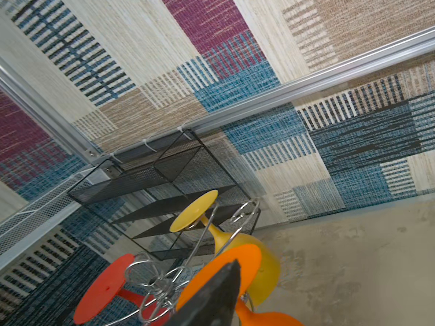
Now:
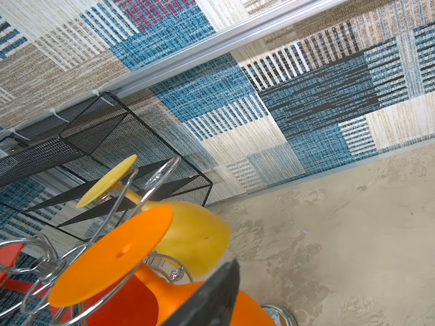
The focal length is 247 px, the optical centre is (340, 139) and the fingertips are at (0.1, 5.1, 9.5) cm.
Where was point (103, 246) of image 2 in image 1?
[206, 275]
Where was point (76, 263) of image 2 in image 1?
[188, 287]
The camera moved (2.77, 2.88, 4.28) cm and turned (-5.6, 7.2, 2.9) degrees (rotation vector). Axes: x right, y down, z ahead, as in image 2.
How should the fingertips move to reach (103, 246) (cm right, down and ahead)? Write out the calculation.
Match in image 1: (206, 275)
Lens distortion: small
Corrected for the turn = (206, 275) rotated by (5.6, -7.2, -2.9) degrees = (178, 261)
Disparity in x = 178 − 103 = 75 px
Pixels from centre = 178 − 340 = -162 px
Depth = (focal length × move right − pixels from centre × move ahead) / disparity = (247 × 2.77 − (-162) × 4.28) / 75 = (684.19 − (-693.36)) / 75 = 1377.55 / 75 = 18.4 cm
Right of the camera ≈ -17.7 cm
Down from the camera ≈ 7.5 cm
From the fingertips = (right, down, depth) − fingertips = (-17.7, 7.5, 18.4) − (0.1, 5.1, 9.5) = (-17.8, 2.4, 8.9) cm
Is that point where the fingertips would close? no
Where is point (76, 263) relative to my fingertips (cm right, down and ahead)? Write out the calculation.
Match in image 1: (188, 287)
Lens distortion: small
Corrected for the turn = (188, 287) rotated by (5.6, -7.2, -2.9) degrees = (159, 275)
Disparity in x = 159 − 76 = 83 px
Pixels from centre = 159 − 340 = -181 px
Depth = (focal length × move right − pixels from centre × move ahead) / disparity = (247 × 2.77 − (-181) × 4.28) / 83 = (684.19 − (-774.68)) / 83 = 1458.87 / 83 = 17.6 cm
Right of the camera ≈ -18.9 cm
Down from the camera ≈ 8.3 cm
From the fingertips = (right, down, depth) − fingertips = (-18.9, 8.3, 17.6) − (0.1, 5.1, 9.5) = (-19.0, 3.2, 8.1) cm
Is that point where the fingertips would close? no
